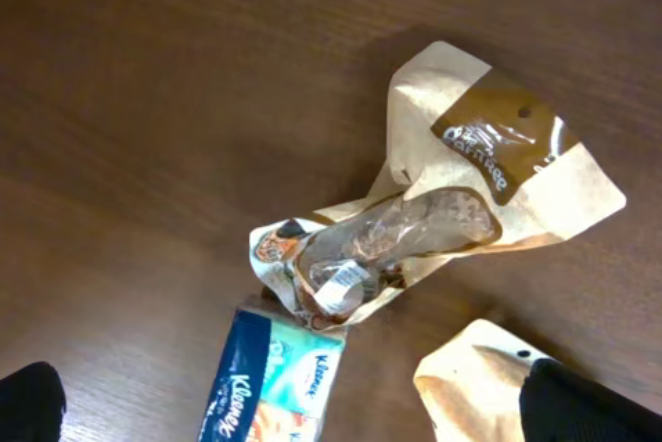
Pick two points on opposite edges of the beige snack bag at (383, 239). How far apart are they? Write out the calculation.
Real span ≈ 20.1 cm
Endpoints: (293, 311), (549, 107)
Span in the image = √((549 - 293)² + (311 - 107)²) = 327 px
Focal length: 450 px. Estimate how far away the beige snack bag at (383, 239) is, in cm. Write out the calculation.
Distance from the camera = focal length · real span / span in the image = 450 · 20.1 / 327 = 27.7 cm
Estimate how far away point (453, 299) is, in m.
0.320
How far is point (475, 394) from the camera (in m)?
0.287
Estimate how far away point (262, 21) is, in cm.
33.7
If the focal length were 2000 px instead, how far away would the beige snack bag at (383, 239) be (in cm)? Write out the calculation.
Distance from the camera = focal length · real span / span in the image = 2000 · 20.1 / 327 = 122.9 cm
